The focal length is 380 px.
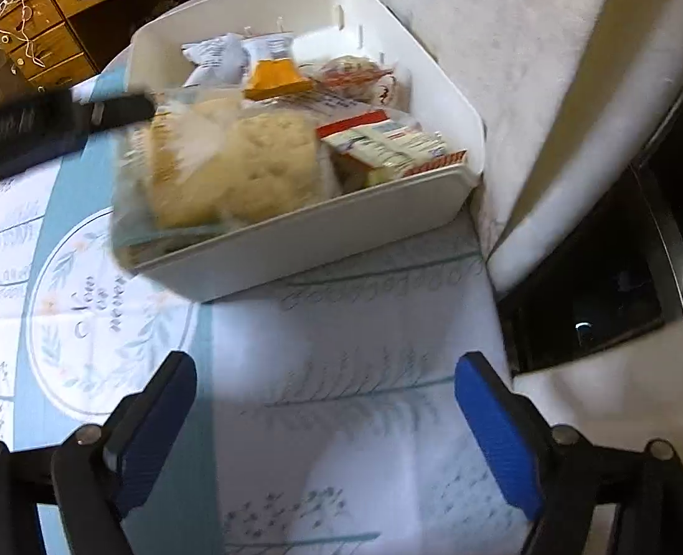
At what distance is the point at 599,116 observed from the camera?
112 mm

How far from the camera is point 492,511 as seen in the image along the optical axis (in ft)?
0.679

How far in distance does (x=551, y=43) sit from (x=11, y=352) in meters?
0.471

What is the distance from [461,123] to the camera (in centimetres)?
23.5

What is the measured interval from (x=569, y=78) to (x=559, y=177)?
0.066 meters

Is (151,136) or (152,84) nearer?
(151,136)

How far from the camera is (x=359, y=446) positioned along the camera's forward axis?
0.765 feet

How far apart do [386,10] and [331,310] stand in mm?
254

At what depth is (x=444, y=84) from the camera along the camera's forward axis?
234 millimetres

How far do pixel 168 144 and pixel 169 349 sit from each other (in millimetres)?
150

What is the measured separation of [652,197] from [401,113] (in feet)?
0.702

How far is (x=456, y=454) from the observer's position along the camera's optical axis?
0.225m

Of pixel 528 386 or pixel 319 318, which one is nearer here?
pixel 528 386

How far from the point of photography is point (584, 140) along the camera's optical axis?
12.7 cm

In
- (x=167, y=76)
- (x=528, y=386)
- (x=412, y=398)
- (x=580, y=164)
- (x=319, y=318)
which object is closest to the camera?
(x=580, y=164)

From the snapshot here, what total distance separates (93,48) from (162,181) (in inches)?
53.30

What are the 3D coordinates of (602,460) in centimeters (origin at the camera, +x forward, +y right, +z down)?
(6.6, 6.0, 4.3)

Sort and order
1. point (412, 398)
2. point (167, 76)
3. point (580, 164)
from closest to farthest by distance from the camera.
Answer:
point (580, 164), point (412, 398), point (167, 76)

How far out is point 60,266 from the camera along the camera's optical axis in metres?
0.307

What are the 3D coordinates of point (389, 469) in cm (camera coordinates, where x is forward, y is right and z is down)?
(22.6, 3.2, 12.5)

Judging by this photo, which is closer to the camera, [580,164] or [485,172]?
[580,164]

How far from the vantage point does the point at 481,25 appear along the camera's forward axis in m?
0.158

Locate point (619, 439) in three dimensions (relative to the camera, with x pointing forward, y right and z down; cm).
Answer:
(11.5, 11.3, 6.7)
